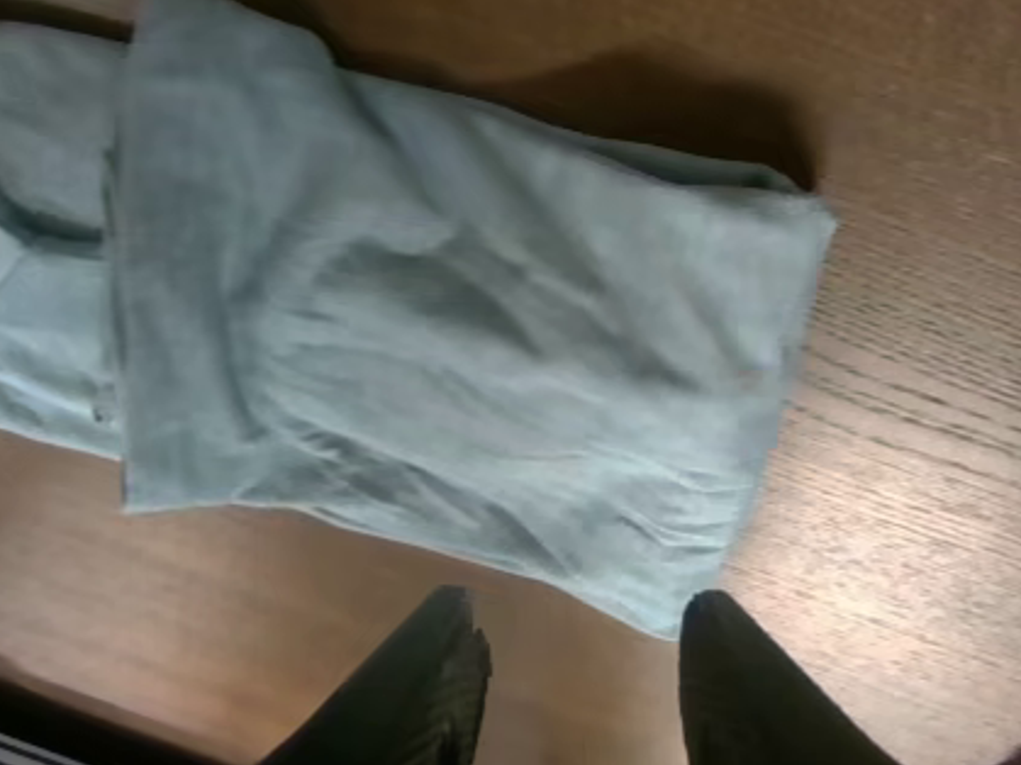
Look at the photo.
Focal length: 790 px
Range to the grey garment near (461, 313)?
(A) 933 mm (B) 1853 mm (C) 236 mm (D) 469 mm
C
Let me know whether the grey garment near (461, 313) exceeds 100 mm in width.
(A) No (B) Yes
B
